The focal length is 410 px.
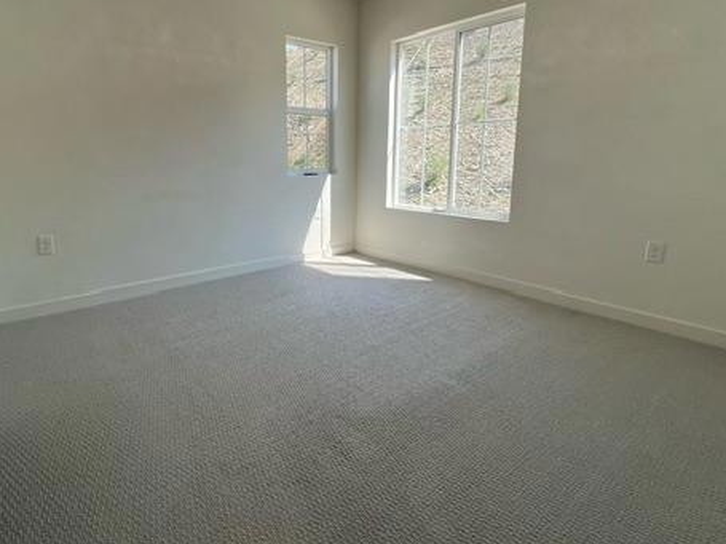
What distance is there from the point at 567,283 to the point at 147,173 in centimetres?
309

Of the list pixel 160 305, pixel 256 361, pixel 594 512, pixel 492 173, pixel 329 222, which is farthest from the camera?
pixel 329 222

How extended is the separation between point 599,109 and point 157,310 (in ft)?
10.4

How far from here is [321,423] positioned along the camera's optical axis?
5.69 feet

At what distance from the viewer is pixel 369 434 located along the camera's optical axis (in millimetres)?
1692

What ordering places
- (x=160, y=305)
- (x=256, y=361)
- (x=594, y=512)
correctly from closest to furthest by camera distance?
(x=594, y=512) < (x=256, y=361) < (x=160, y=305)

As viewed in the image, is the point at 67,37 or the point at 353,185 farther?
the point at 353,185

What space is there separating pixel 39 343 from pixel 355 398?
1825 millimetres

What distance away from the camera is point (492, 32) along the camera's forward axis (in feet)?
10.3

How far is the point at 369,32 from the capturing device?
381cm

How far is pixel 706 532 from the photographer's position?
54.6 inches

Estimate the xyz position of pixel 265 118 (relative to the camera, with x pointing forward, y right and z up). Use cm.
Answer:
(340, -86, 134)

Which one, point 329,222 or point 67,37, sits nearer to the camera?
point 67,37

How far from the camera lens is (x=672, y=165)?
8.29 ft

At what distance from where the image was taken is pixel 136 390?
6.11 feet

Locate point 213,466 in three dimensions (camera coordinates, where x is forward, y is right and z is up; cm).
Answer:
(147, -53, -66)

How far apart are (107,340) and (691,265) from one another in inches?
133

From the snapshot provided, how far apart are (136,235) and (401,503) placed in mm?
2548

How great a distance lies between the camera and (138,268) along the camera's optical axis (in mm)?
2967

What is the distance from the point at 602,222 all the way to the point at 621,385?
115 centimetres

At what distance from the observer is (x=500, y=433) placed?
1.75 metres

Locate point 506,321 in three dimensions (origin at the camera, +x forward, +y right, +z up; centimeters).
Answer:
(280, 89, -29)

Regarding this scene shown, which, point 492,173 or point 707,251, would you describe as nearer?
point 707,251
